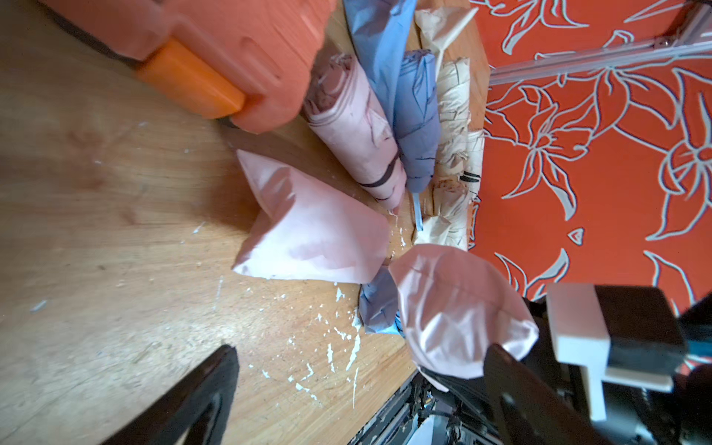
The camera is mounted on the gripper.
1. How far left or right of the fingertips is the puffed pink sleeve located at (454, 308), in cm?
Maybe 4.7 centimetres to the right.
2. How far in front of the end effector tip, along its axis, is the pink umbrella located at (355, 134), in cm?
That'd be 14.0 centimetres.
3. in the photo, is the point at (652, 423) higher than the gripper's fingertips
No.
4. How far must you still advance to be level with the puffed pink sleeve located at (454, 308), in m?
Estimated 0.029 metres.
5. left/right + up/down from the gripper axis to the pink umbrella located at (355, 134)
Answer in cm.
The gripper should go 0.4 centimetres to the left and 5.2 centimetres up.
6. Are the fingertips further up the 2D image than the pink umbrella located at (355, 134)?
No.
